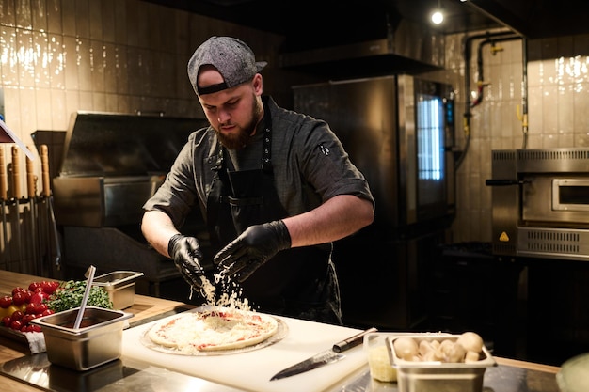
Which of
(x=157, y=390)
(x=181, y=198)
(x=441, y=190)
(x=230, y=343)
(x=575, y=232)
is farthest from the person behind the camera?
(x=441, y=190)

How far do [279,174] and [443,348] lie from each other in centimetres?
114

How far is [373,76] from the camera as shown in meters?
5.79

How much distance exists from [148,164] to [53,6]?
1268 millimetres

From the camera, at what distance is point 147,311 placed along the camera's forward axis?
2.06 meters

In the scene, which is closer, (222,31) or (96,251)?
(96,251)

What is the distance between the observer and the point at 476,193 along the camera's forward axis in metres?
5.26

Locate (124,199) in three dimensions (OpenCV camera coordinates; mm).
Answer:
(-1111, 25, 3795)

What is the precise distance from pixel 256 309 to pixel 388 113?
270 cm

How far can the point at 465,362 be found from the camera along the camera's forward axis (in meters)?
1.10

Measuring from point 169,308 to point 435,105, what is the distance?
3486mm

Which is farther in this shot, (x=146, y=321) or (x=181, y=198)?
(x=181, y=198)

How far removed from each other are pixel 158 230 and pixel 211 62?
2.09 feet

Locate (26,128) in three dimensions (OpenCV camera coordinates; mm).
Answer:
(-1715, -434, 3719)

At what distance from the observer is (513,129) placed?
503 cm

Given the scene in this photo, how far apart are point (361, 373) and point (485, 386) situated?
0.28m

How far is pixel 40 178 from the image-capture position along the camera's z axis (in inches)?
150

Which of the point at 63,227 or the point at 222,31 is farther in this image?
the point at 222,31

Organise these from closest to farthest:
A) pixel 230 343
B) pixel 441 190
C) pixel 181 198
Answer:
pixel 230 343, pixel 181 198, pixel 441 190

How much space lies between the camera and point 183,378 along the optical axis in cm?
140

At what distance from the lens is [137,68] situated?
14.6 ft

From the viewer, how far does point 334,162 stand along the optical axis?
2059 mm

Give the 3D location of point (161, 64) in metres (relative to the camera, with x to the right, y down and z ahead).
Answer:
(-1.07, -1.06, 4.65)
